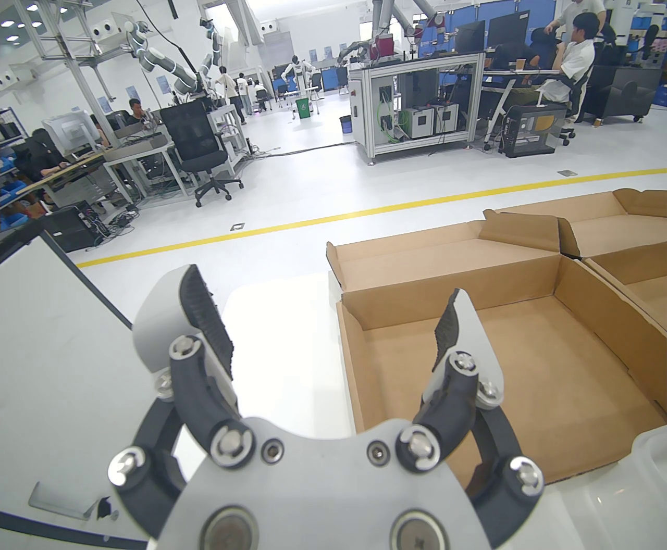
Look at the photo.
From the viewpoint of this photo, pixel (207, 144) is 2.8 meters away.
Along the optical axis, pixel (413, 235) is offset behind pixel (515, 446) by 0.5 meters.
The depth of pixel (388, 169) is 2.7 meters.
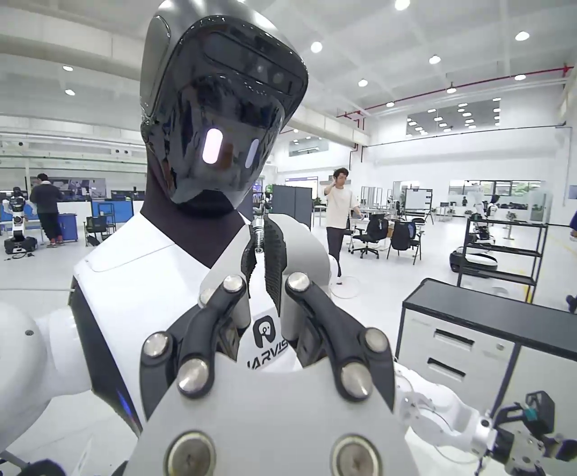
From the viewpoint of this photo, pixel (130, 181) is 5.9 meters away.
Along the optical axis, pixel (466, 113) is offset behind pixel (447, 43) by 1.8 meters.
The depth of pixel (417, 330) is 0.8 meters.
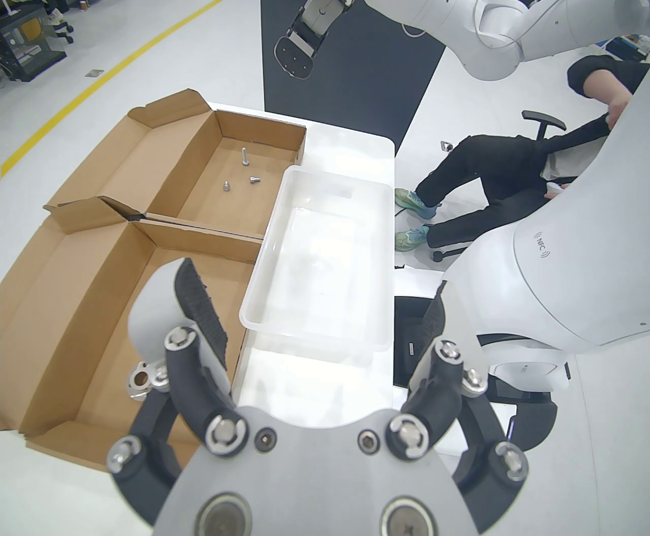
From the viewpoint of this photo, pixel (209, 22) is 2.5 meters away.
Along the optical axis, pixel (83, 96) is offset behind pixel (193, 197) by 1.2 meters.
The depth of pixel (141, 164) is 0.5 meters.
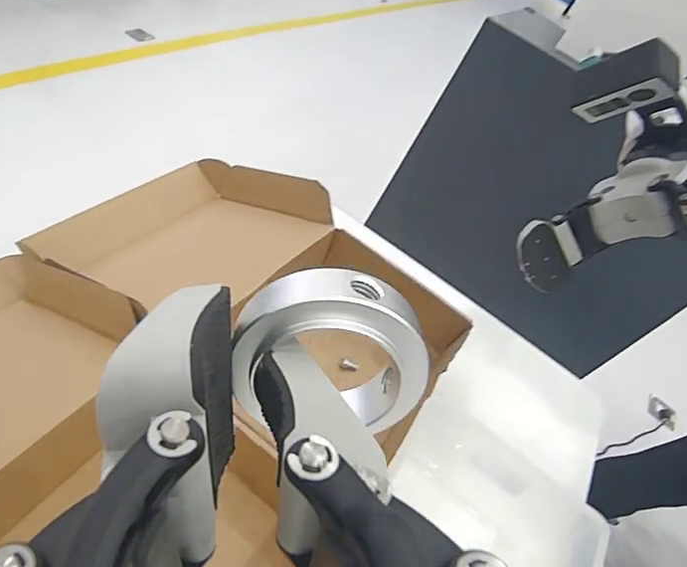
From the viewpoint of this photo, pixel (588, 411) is 0.7 meters away.
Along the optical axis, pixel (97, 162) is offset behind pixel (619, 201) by 1.3 meters.
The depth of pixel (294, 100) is 2.7 meters.
